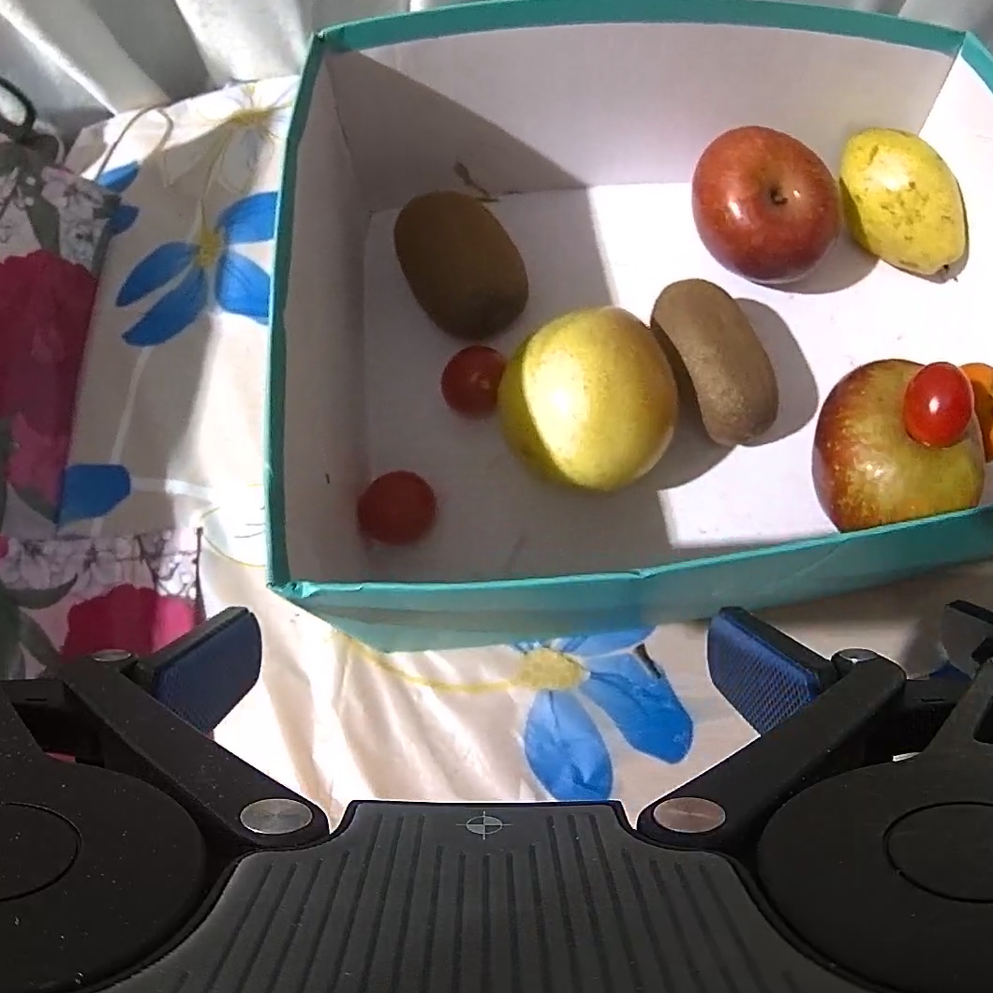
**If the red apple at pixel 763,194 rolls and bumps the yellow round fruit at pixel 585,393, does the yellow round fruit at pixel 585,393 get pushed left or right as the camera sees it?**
left

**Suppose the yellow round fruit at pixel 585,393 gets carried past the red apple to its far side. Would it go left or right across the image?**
right

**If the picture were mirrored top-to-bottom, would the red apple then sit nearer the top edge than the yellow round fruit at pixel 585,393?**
no

